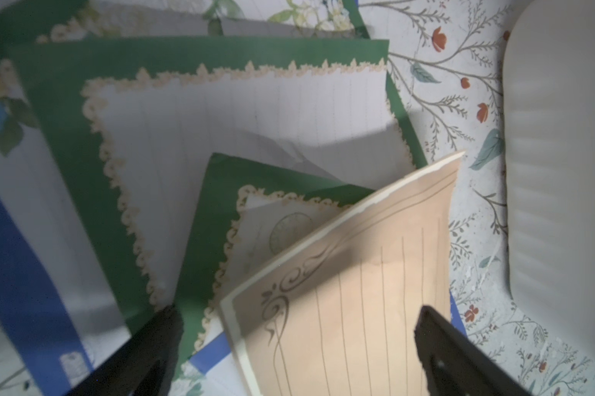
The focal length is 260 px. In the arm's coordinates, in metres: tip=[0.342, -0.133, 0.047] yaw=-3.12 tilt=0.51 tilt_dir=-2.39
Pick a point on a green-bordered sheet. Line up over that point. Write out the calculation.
Green-bordered sheet: at (140, 105)
Where the gripper would land: (273, 278)
Gap right in the image ≈ -0.046 m
Gap up in the image ≈ 0.071 m
Image right, in the arm's axes = (cos(yaw), sin(yaw)) = (cos(-3.12), sin(-3.12)) = (-1.000, -0.022)
Image up, in the arm's axes = (-sin(yaw), cos(yaw)) = (0.022, -1.000)
Move = gap right × image right + gap up × image up = -0.046 × (-1.000, -0.022) + 0.071 × (0.022, -1.000) = (0.048, -0.070) m
Goal = tip + move = (0.342, -0.133) + (0.048, -0.070) = (0.390, -0.203) m
Distance to move = √(0.048² + (-0.070)²) = 0.085 m
Lined up to begin with (within 0.02 m)? 0.085 ≥ 0.02, so no
